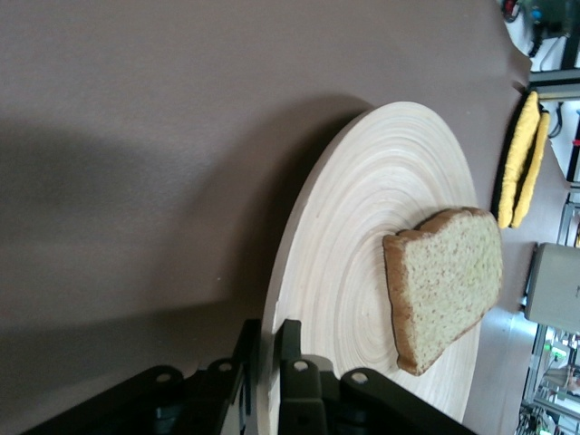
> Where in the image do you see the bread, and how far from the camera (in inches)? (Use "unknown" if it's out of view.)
449,285, 11.7 inches
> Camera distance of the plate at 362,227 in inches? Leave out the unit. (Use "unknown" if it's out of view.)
9.2
